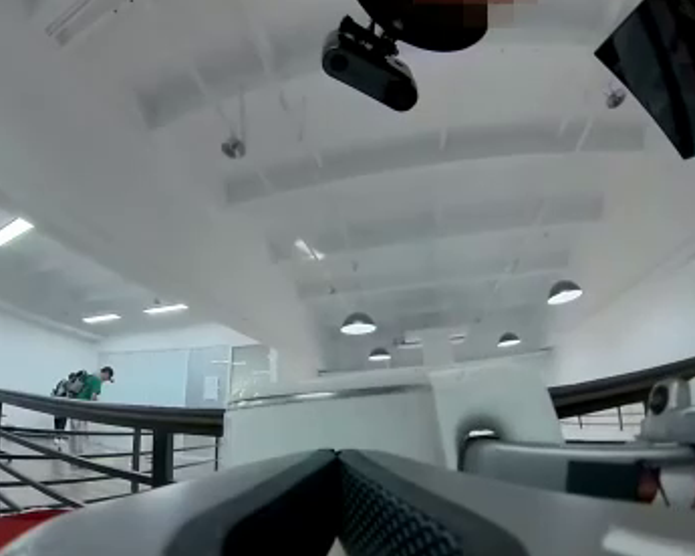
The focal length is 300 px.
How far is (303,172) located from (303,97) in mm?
1104

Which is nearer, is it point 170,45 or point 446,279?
point 170,45

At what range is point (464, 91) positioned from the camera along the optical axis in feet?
9.018

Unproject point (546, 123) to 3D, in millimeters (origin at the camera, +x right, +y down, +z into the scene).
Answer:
(2361, -1823, 3049)

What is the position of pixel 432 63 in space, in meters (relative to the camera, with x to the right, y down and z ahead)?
(0.805, -1.992, 2.460)

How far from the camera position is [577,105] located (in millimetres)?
2746

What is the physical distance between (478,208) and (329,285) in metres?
3.263

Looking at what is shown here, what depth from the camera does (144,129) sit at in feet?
7.967

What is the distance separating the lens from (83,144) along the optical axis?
1818 millimetres

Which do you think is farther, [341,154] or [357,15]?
[341,154]

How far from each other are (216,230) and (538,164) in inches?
171.42

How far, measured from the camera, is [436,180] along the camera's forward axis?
155.66 inches

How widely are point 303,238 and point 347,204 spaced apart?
1120 mm

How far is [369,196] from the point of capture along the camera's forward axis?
4205 mm

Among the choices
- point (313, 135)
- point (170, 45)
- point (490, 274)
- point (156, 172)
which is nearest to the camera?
point (170, 45)

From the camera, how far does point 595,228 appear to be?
4.688 meters

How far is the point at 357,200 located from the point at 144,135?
9.230 ft

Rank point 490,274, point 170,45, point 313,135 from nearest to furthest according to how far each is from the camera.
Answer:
1. point 170,45
2. point 313,135
3. point 490,274

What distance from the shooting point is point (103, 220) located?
2068 mm

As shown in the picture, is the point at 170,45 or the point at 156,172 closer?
the point at 170,45

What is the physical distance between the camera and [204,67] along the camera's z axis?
2261 millimetres

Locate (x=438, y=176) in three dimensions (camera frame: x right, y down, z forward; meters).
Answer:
(1.211, -1.356, 3.878)

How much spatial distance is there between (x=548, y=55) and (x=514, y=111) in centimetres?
74.3
